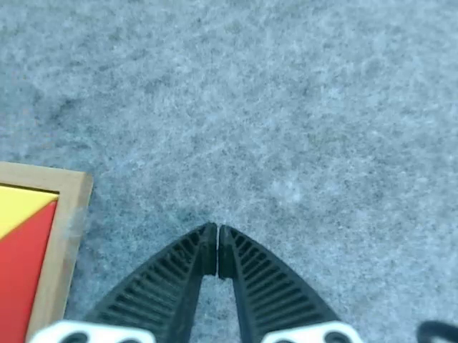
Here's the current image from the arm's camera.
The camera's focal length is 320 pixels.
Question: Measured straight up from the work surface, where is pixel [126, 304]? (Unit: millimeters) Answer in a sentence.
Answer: Relative to the work surface, the height of pixel [126, 304] is 53 millimetres.

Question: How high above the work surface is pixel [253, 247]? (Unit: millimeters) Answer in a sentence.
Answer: Measured up from the work surface, pixel [253, 247] is at 26 millimetres.

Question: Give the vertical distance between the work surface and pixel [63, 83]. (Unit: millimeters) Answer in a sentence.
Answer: Measured up from the work surface, pixel [63, 83] is at 0 millimetres.

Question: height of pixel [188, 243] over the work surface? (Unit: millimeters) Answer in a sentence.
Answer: Relative to the work surface, the height of pixel [188, 243] is 26 millimetres.

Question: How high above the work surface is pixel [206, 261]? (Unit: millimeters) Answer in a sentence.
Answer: Relative to the work surface, the height of pixel [206, 261] is 23 millimetres.

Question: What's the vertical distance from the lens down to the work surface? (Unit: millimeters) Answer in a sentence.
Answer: The lens's height over the work surface is 140 millimetres.

